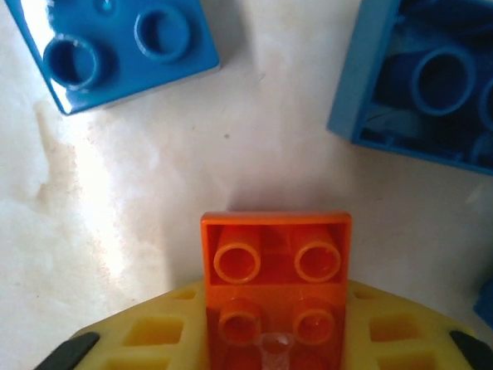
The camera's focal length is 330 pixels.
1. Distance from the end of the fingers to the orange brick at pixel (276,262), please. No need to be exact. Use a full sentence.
The gap from the gripper tips to the orange brick at pixel (276,262) is around 28 mm.
